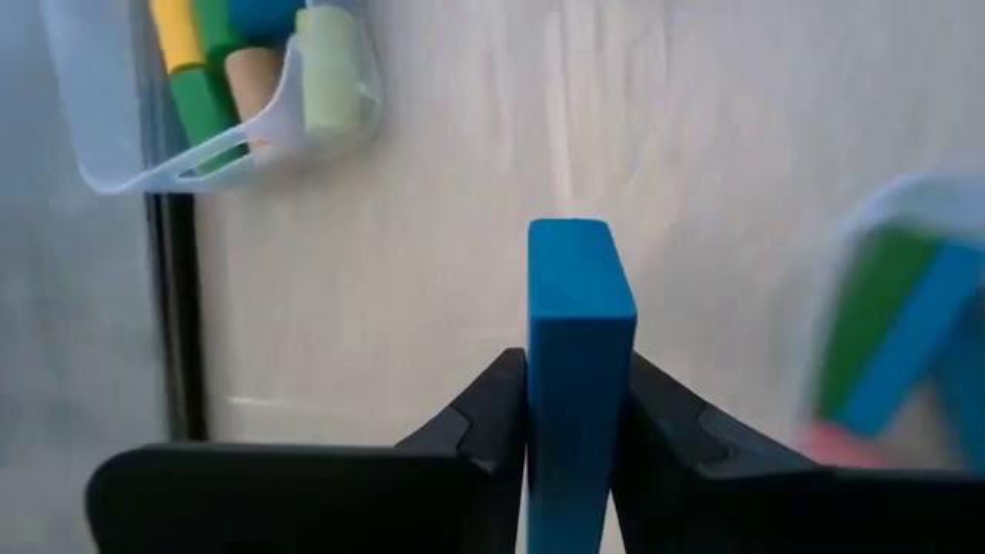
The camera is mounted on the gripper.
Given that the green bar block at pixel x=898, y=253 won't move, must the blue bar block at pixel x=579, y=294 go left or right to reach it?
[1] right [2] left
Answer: [1]
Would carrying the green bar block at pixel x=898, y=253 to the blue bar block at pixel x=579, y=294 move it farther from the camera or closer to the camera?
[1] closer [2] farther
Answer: [1]
